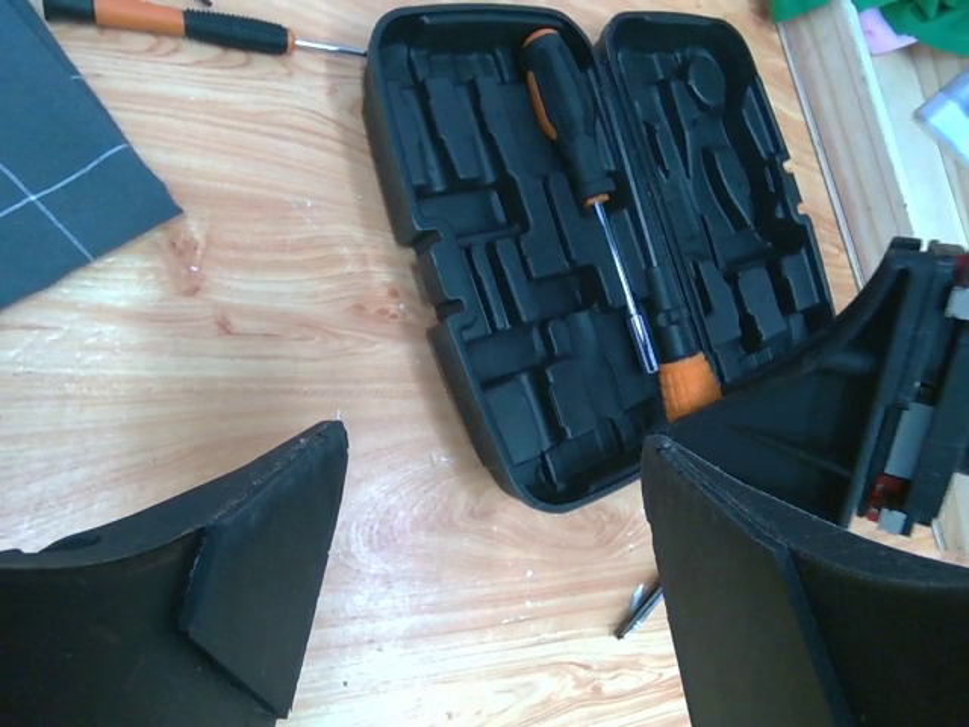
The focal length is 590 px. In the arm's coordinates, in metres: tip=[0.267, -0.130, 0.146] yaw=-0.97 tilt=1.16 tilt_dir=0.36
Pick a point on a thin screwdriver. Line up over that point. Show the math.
Thin screwdriver: at (217, 29)
Spot straight below the gripper: (345, 466)
Error right in the picture: about -0.076 m
Error up in the picture: about 0.182 m
Picture right, in the arm's axes = (cos(yaw), sin(yaw)) = (cos(-0.97), sin(-0.97)) = (0.565, -0.825)
Picture up, in the arm's axes = (-sin(yaw), cos(yaw)) = (0.825, 0.565)
Move = error right * picture right + error up * picture up = -0.076 * (0.565, -0.825) + 0.182 * (0.825, 0.565) = (0.107, 0.166) m
New position = tip + move = (0.267, -0.130) + (0.107, 0.166) = (0.374, 0.036) m
Distance to move = sqrt(0.107^2 + 0.166^2) = 0.197 m
Lined up already (within 0.02 m)? 0.197 >= 0.02, so no
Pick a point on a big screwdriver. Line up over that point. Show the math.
Big screwdriver: at (563, 105)
Spot straight below the gripper: (345, 466)
Error right in the picture: about 0.092 m
Error up in the picture: about 0.194 m
Picture right, in the arm's axes = (cos(yaw), sin(yaw)) = (cos(-0.97), sin(-0.97)) = (0.565, -0.825)
Picture up, in the arm's axes = (-sin(yaw), cos(yaw)) = (0.825, 0.565)
Move = error right * picture right + error up * picture up = 0.092 * (0.565, -0.825) + 0.194 * (0.825, 0.565) = (0.212, 0.034) m
New position = tip + move = (0.267, -0.130) + (0.212, 0.034) = (0.479, -0.096) m
Distance to move = sqrt(0.212^2 + 0.034^2) = 0.215 m
Lined up already (within 0.02 m)? 0.215 >= 0.02, so no
